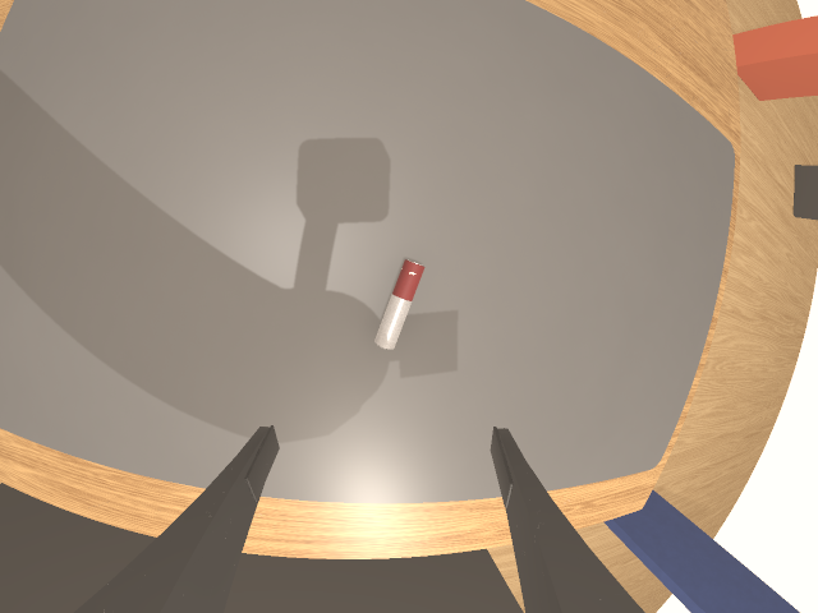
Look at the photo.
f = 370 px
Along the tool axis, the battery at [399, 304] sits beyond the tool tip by 0.081 meters.
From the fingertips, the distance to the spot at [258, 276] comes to 0.104 meters.
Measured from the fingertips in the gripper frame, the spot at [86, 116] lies 0.162 meters to the left, 0.125 meters up and 0.063 meters forward.
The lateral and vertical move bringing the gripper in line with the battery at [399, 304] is 0.003 meters to the right and 0.014 meters up.
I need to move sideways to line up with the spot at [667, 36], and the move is 0.220 meters to the right.
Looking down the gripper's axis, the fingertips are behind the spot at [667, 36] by 0.172 meters.
